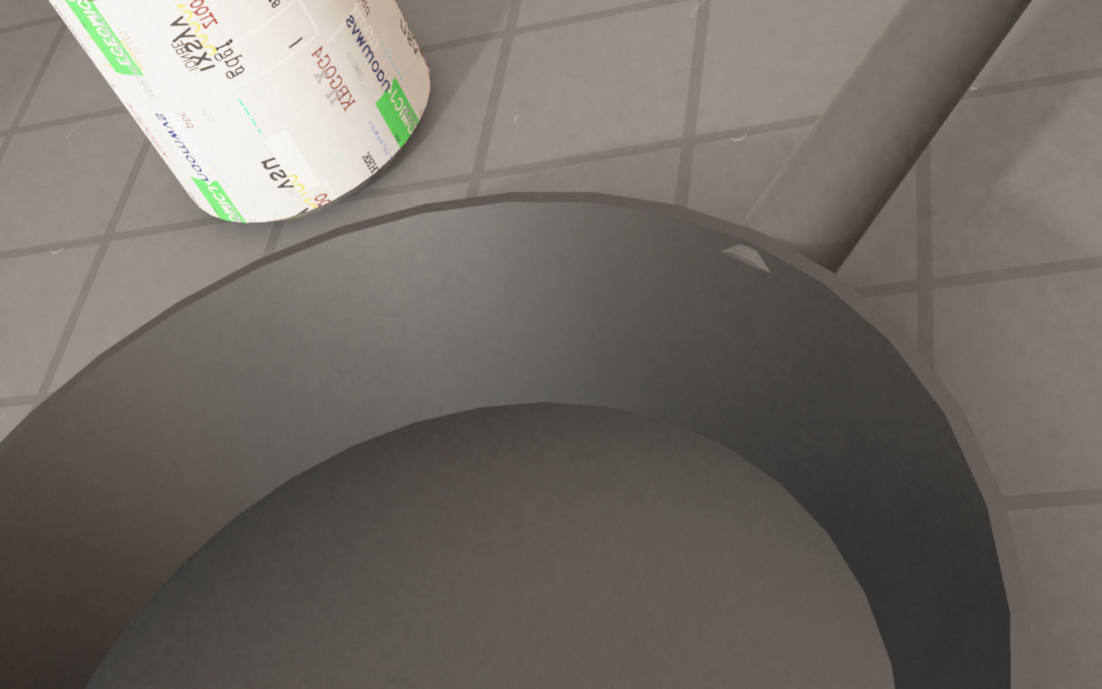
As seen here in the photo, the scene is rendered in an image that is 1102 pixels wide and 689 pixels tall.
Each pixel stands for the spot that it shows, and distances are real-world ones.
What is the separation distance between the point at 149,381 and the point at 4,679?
0.237 feet

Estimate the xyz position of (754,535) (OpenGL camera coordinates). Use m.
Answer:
(0.041, -0.038, -0.326)

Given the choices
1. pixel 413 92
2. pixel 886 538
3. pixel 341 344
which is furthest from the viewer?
pixel 413 92

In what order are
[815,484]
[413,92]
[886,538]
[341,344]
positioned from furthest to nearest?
[413,92]
[341,344]
[815,484]
[886,538]

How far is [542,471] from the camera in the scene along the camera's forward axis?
0.356 m

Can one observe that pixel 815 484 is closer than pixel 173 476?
Yes

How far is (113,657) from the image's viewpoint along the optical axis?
0.365 m

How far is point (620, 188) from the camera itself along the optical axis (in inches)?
16.25

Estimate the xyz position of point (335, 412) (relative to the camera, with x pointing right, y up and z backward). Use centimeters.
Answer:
(-5.1, -1.6, -37.9)

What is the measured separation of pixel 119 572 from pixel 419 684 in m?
0.083

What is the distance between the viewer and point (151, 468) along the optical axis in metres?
0.372

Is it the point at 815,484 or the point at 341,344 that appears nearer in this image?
the point at 815,484

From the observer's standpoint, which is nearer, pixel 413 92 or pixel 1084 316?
pixel 1084 316

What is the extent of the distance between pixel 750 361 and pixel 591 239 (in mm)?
45

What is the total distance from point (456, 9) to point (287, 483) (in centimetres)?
17.7

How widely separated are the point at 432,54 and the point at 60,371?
0.141 metres

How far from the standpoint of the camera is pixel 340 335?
0.374 m

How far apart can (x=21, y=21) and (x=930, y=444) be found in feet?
1.363

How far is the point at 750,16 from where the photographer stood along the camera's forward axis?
43.9cm

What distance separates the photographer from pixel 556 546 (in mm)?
341

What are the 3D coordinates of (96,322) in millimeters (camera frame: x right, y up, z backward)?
(-127, 6, -453)

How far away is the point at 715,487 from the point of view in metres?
0.337

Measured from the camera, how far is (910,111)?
0.325m
